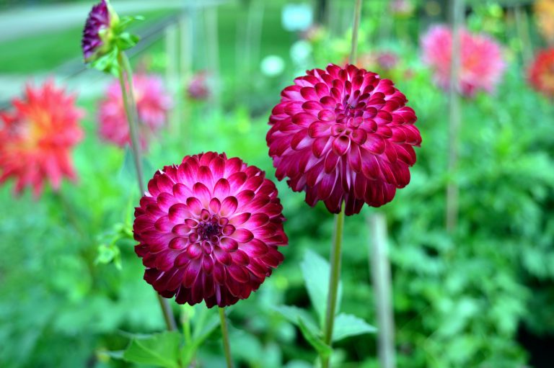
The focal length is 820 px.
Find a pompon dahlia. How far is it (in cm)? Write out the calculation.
Pixel: (209, 230)
Edge pixels: (170, 296), (245, 163)
Apparent size = sqrt((245 - 170)^2 + (296 - 163)^2) = 153 px
True size ≈ 9.0 cm
Depth = focal length * true size / apparent size = 820 * 9.0 / 153 = 48.2 cm
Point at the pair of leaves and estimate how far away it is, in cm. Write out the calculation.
Pixel: (319, 304)
Edge pixels: (306, 252), (332, 351)
Apparent size = sqrt((332 - 306)^2 + (351 - 252)^2) = 102 px
True size ≈ 7.5 cm
Depth = focal length * true size / apparent size = 820 * 7.5 / 102 = 60.3 cm
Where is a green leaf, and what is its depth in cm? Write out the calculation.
Pixel: (318, 282)
Edge pixels: (309, 250), (322, 325)
Apparent size = sqrt((322 - 309)^2 + (325 - 250)^2) = 76 px
True size ≈ 5.6 cm
Depth = focal length * true size / apparent size = 820 * 5.6 / 76 = 60.4 cm
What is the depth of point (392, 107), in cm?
49.4
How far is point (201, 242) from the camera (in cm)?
47.7
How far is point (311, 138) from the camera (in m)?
0.49
